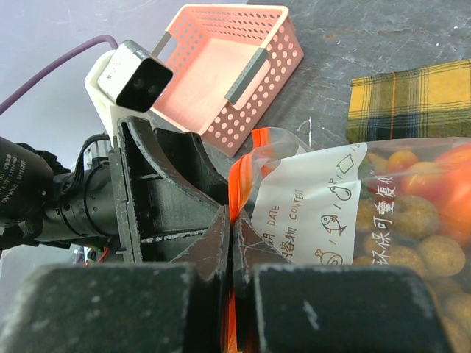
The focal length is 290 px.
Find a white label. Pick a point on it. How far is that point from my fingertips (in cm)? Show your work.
Where the fingertips would meet: pixel (231, 210), depth ~ 14.9 cm
White label: pixel (306, 205), depth ~ 14.8 cm
Forward = object depth - fingertip depth = 14.8 - 14.9 = -0.1 cm
Right of the fingertips ~ 3.8 cm
Down from the fingertips ~ -0.2 cm
Total distance = sqrt(forward**2 + right**2 + down**2) = sqrt((-0.1)**2 + 3.8**2 + (-0.2)**2) = 3.8 cm
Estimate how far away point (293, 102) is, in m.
0.406
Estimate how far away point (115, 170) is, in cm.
17.5
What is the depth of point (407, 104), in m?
0.309
